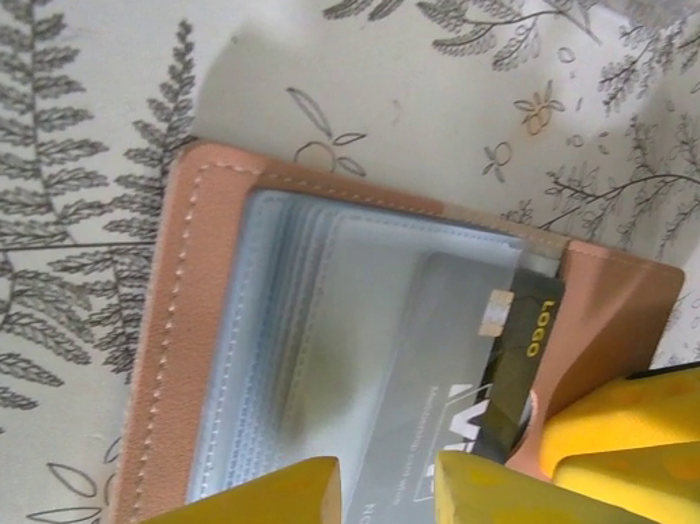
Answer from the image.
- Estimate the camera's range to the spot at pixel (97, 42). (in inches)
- 3.0 inches.
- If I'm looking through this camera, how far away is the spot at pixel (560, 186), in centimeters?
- 14.5 centimeters.
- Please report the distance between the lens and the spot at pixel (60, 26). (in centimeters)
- 7.2 centimeters.
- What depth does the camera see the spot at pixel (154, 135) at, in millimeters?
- 82 millimeters.
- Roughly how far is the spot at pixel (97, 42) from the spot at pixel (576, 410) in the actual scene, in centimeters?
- 14.5 centimeters.
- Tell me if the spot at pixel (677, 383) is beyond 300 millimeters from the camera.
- No.
